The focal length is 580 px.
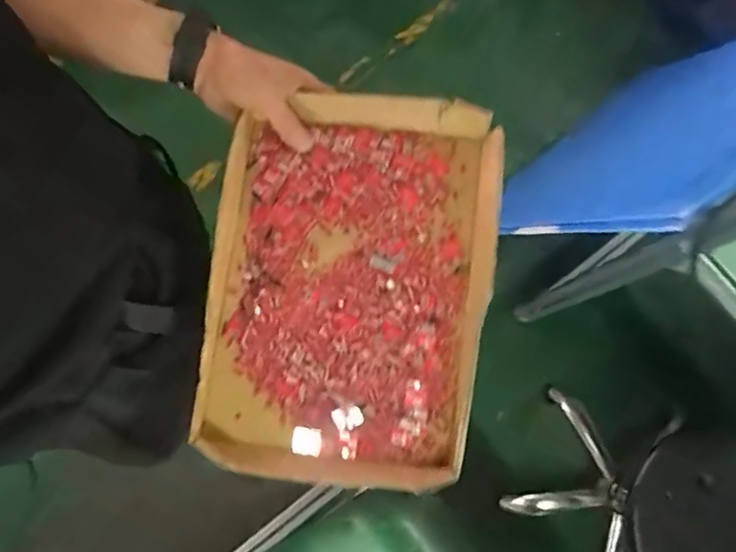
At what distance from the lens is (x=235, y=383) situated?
0.50m

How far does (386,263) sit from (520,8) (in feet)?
5.10

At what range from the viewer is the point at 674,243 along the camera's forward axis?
30.88 inches

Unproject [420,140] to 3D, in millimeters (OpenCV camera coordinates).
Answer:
(49, -127, 543)

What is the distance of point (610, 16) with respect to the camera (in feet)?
5.53

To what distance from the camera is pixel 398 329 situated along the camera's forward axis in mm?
513

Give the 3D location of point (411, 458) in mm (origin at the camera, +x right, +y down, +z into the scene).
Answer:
(38, 159, 502)

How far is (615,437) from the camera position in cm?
147.3

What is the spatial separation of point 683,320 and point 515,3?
105.0 cm

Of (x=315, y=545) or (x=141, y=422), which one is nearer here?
(x=141, y=422)

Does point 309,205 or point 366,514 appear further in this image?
point 366,514

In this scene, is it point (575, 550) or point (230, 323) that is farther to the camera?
point (575, 550)

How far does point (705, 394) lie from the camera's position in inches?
54.77

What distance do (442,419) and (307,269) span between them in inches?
7.10

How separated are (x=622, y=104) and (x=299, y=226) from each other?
45.50 inches

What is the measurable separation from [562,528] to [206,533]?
84.7 centimetres

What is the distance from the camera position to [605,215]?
918 millimetres

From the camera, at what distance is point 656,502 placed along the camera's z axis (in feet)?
3.21

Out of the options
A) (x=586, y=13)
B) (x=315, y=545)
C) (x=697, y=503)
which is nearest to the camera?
(x=315, y=545)

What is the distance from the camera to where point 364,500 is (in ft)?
2.24

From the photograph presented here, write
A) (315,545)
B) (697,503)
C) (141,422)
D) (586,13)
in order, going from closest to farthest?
(141,422) < (315,545) < (697,503) < (586,13)

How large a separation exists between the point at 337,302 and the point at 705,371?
4.065ft

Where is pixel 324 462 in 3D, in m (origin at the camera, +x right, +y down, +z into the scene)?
(-0.037, 0.157, 0.482)
